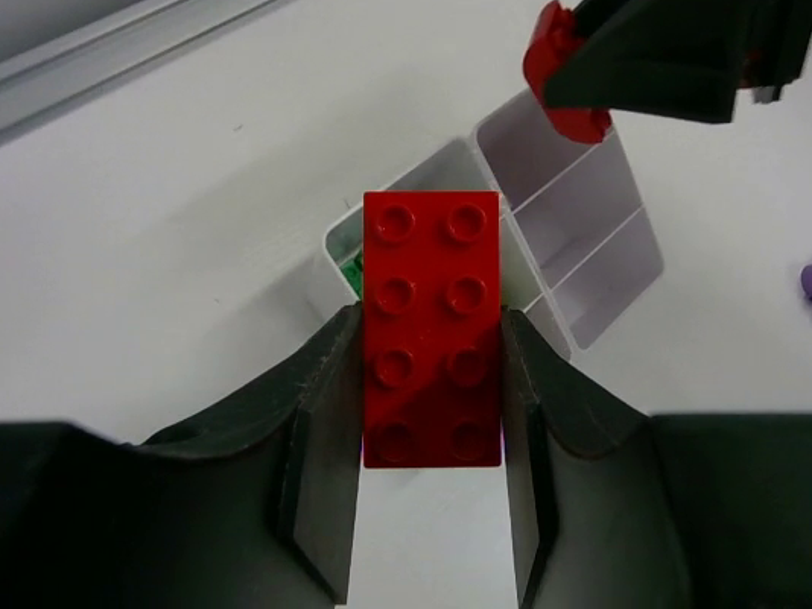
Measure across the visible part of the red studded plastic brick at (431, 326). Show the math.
Physical size ≈ 6.0 cm
Edges: (431, 193), (431, 467)
Size in pixels = 467 - 193 = 274 px
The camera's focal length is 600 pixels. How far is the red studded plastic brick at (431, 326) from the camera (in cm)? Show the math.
Distance from the camera = focal length * physical size / size in pixels = 600 * 6.0 / 274 = 13.1 cm
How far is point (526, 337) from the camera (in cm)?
11.7
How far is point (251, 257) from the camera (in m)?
0.388
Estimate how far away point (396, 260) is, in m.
0.133
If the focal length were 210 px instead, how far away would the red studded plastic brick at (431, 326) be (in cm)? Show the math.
Distance from the camera = focal length * physical size / size in pixels = 210 * 6.0 / 274 = 4.6 cm
